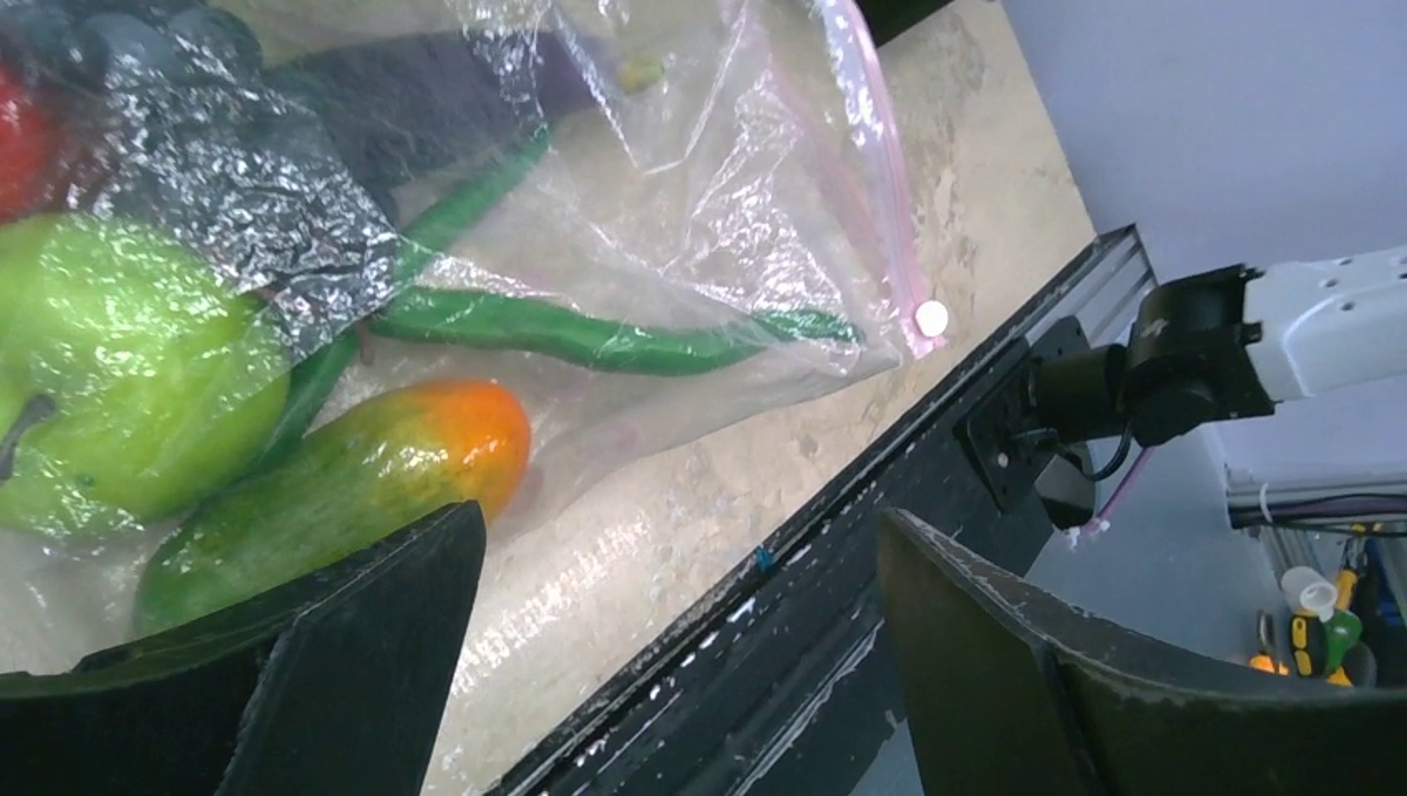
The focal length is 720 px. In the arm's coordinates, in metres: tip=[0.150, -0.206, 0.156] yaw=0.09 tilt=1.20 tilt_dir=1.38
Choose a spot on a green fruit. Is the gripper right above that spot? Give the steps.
Green fruit: at (143, 365)
Where the gripper would land: (453, 551)
Offset right in the image: about -0.096 m
Offset up in the image: about 0.034 m
Image right, in the arm's axes = (cos(yaw), sin(yaw)) = (cos(0.09), sin(0.09)) = (0.996, 0.090)
Image up, in the arm's axes = (-sin(yaw), cos(yaw)) = (-0.090, 0.996)
Move = offset right * image right + offset up * image up = -0.096 * (0.996, 0.090) + 0.034 * (-0.090, 0.996) = (-0.099, 0.025) m
New position = tip + move = (0.150, -0.206) + (-0.099, 0.025) = (0.051, -0.181) m
Distance to move = sqrt((-0.099)^2 + 0.025^2) = 0.102 m
Lined up (within 0.02 m)? 0.102 >= 0.02, so no
